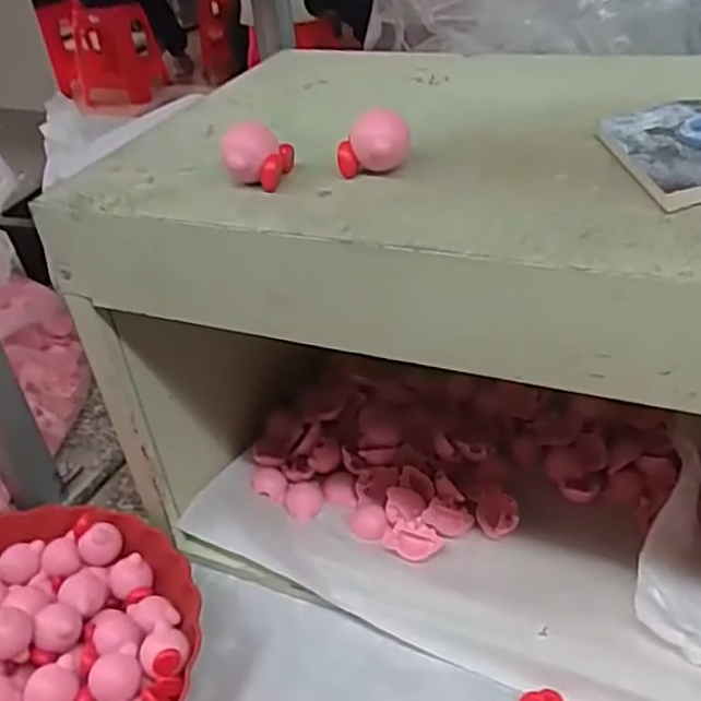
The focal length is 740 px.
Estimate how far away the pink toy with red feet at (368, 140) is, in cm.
36.2
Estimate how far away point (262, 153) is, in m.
0.357
